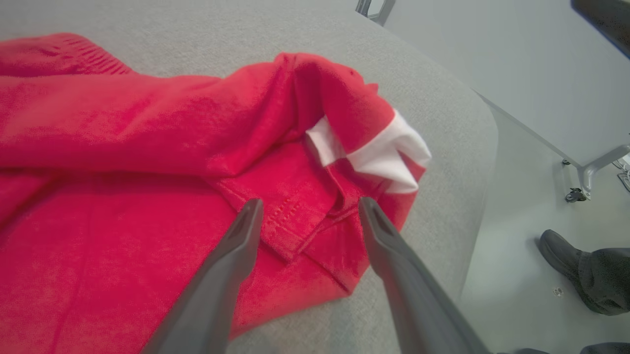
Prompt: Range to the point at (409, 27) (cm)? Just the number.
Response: 92.6

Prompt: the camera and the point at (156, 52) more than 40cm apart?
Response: No.

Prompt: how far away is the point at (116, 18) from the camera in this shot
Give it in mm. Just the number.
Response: 211

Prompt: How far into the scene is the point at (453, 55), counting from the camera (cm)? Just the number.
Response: 91.0

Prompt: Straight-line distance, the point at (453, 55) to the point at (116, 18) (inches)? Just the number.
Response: 41.8

